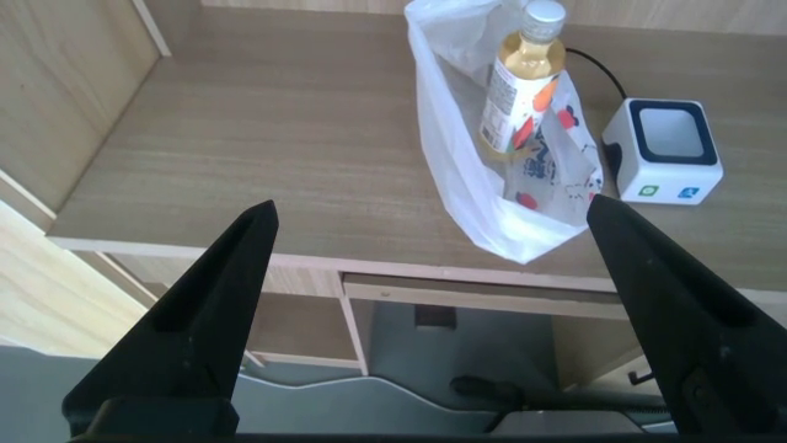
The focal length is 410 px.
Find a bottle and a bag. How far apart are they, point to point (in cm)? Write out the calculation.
Bottle: at (531, 55), depth ≈ 39.5 cm
Bag: at (520, 213), depth ≈ 34.8 cm
Gap across the image ≈ 15.8 cm
Depth gap = 39.5 - 34.8 = 4.7 cm
Distance = √(gap across the image² + depth gap²) = √(15.8² + 4.7²) = 16.5 cm
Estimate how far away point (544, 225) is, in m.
0.35
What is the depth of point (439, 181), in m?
0.42
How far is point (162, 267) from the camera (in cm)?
49.9
